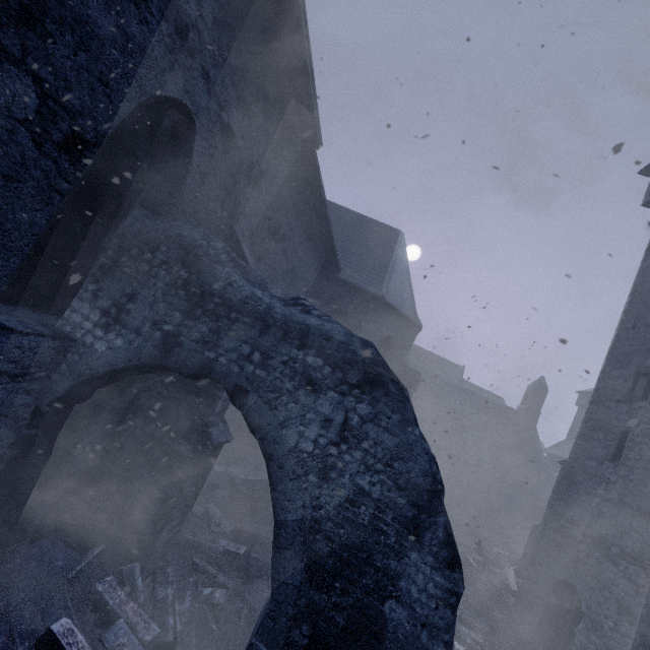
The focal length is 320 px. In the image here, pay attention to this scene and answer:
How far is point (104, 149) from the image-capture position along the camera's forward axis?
3178mm

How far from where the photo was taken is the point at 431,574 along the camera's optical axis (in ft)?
7.68

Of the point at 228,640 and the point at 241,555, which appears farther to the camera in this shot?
the point at 241,555

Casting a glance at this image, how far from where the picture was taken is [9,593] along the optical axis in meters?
3.30

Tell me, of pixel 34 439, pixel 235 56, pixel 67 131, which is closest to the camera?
pixel 67 131

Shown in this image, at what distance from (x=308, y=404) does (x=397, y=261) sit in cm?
1410

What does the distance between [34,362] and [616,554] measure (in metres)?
10.6

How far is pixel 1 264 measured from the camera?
2.52 metres

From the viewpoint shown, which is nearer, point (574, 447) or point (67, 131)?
point (67, 131)

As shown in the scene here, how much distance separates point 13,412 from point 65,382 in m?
0.48

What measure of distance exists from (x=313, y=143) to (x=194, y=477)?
5687mm

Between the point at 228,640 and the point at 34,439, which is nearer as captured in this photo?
the point at 34,439

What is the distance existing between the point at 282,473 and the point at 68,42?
3571mm

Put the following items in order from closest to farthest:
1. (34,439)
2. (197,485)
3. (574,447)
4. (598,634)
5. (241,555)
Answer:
(34,439) < (197,485) < (241,555) < (598,634) < (574,447)

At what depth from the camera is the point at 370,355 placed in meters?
2.90

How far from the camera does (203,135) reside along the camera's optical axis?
149 inches

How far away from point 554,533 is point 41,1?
42.1 feet

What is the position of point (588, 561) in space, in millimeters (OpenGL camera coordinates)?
(5939, -5322, -7324)

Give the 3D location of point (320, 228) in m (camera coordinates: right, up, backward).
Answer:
(-0.13, 2.85, -9.55)

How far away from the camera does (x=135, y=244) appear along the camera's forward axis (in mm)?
3611

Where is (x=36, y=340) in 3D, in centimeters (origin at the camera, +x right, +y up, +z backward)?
(-269, -15, -303)

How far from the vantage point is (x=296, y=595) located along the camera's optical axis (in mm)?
2422

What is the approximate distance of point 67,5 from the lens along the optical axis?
221 cm
